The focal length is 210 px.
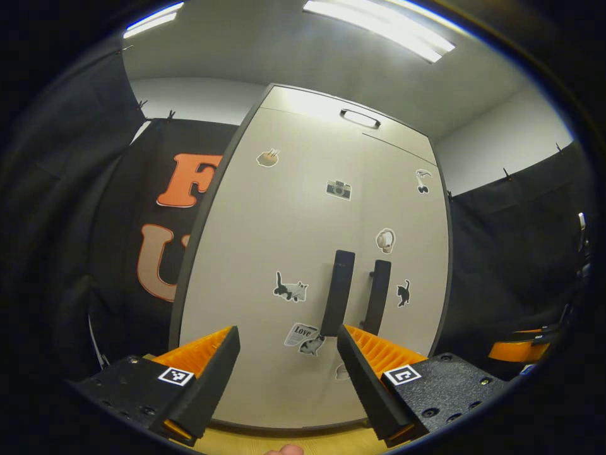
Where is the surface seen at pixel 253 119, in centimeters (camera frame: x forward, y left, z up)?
(36.2, 10.1, 26.2)

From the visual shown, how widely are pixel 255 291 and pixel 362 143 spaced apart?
398 mm

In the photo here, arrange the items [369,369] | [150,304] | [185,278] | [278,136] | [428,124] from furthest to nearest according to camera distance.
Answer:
[428,124], [150,304], [278,136], [185,278], [369,369]

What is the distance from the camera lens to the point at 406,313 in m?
0.304

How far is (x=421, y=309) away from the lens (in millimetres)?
314

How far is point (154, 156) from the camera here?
67.0 cm

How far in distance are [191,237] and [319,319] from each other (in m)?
0.234

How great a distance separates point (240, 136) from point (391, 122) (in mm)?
429

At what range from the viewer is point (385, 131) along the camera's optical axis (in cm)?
45.3

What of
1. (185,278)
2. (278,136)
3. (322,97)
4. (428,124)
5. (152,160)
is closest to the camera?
(185,278)

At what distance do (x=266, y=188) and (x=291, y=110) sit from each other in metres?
0.264

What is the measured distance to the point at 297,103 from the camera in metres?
0.420

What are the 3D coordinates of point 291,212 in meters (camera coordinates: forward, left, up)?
(0.311, 0.018, 0.027)

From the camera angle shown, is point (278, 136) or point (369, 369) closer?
point (369, 369)

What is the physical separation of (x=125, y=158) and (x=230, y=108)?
1.092 m

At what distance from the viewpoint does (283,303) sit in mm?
265

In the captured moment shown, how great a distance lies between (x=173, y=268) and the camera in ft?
2.003

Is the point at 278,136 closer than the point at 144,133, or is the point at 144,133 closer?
the point at 278,136

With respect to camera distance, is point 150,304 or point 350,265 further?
point 150,304

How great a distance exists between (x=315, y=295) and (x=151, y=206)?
0.723 metres

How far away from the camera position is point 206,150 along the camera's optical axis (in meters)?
0.738

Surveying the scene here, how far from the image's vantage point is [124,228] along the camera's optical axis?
553mm

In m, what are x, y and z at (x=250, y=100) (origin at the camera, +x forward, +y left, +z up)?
(1.397, 0.439, 1.274)
